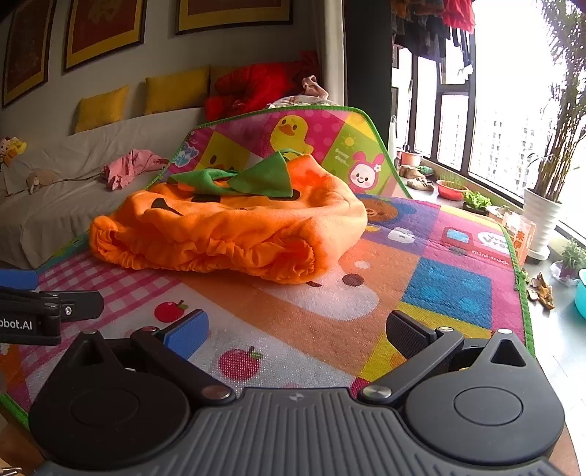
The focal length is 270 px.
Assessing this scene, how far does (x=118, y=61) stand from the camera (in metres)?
1.107

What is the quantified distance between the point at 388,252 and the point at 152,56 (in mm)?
1693

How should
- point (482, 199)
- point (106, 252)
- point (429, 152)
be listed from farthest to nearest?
point (429, 152), point (482, 199), point (106, 252)

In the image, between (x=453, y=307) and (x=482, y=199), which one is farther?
(x=482, y=199)

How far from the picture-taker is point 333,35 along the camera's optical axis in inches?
33.01

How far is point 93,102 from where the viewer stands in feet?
3.741

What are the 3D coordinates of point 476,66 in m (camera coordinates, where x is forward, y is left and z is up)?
(1.788, -1.769, 1.794)

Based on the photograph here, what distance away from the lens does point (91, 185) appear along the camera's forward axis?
891 millimetres

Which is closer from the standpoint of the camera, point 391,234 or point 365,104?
point 391,234

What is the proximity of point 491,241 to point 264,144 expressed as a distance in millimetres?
575

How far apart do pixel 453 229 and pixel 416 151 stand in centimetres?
336.8

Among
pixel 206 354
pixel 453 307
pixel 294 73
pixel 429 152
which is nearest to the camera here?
pixel 206 354

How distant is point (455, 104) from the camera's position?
2.320 m

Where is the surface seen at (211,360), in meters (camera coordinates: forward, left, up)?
(0.174, 0.060, -0.079)

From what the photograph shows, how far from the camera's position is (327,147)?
2.195ft

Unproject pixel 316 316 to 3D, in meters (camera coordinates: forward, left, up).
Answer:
(0.216, -0.016, -0.055)

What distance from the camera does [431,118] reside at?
2.777 metres

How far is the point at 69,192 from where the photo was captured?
0.851 m

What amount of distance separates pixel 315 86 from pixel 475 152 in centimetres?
219.8

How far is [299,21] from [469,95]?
6.407 feet

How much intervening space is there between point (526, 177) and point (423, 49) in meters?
1.434

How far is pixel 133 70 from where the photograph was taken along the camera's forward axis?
115.6 centimetres
